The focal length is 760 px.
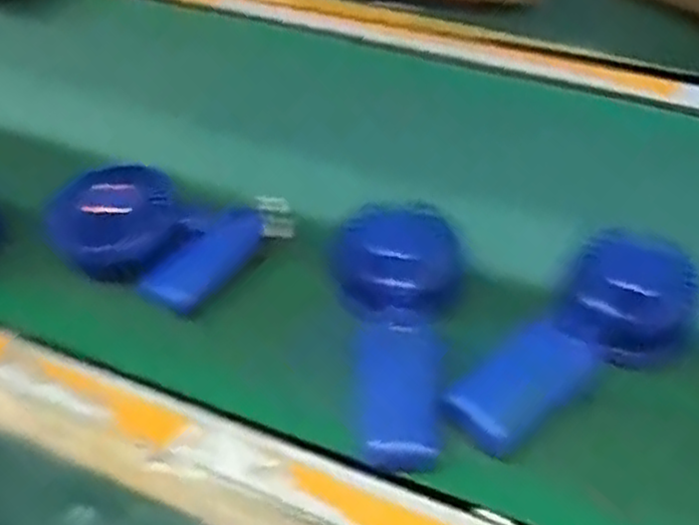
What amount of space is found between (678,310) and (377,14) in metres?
0.442

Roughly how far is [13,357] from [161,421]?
107 mm

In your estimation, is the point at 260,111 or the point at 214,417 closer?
the point at 214,417

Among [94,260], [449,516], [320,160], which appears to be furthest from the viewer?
[320,160]

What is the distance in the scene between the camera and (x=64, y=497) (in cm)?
41.3

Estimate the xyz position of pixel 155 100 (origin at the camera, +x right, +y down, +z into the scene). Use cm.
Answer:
(-22.3, -18.8, 88.0)

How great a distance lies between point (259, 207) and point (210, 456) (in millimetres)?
197

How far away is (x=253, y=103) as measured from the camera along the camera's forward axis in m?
0.757

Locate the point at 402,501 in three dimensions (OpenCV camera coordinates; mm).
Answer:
(28, 125, 400)

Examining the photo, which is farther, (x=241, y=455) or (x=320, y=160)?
(x=320, y=160)

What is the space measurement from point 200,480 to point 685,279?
30.0 centimetres

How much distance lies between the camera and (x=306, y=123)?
750mm

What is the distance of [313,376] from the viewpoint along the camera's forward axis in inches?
23.98

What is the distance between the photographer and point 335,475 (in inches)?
16.23

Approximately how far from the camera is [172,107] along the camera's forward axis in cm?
87.5

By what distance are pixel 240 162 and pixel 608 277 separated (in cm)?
41.9

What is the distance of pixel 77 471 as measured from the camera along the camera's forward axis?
1.386 ft

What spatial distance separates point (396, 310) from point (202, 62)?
1.676 feet

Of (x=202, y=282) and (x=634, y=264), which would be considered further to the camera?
(x=202, y=282)

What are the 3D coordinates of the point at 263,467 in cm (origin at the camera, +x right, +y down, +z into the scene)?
(-4.6, 11.1, 41.5)

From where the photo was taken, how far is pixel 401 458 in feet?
1.318

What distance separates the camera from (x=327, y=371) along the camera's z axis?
60.5cm

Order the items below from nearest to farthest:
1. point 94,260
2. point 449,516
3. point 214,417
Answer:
point 449,516 < point 214,417 < point 94,260
